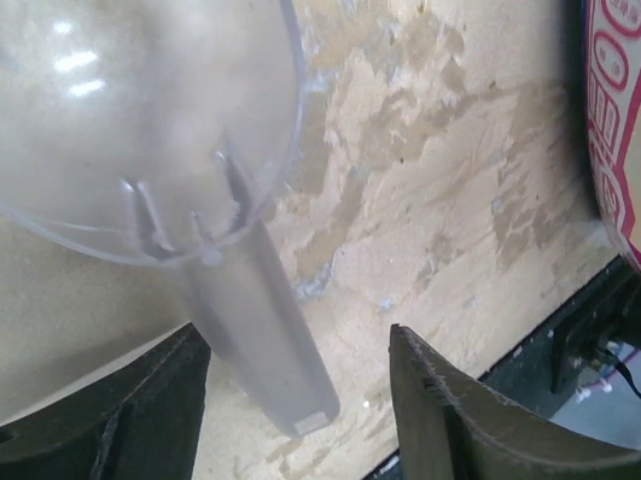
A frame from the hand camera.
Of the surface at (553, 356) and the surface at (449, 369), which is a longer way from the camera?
the surface at (553, 356)
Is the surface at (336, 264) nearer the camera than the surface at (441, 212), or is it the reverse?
the surface at (336, 264)
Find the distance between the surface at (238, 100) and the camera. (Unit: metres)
~0.14 meters
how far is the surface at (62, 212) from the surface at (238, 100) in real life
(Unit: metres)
~0.05 meters
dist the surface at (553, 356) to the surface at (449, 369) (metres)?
~0.31 meters
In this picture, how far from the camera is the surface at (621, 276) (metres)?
~0.39 meters
